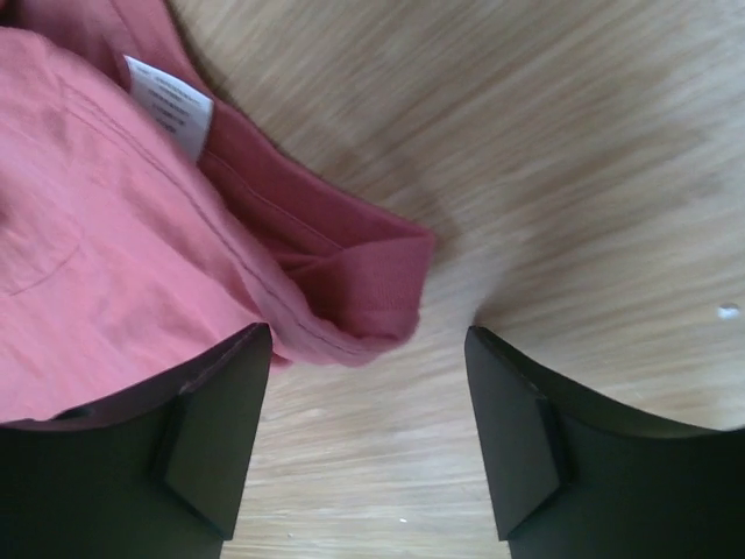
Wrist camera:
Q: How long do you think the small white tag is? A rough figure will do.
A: 3 centimeters
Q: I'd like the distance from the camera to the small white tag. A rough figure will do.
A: 14 centimeters
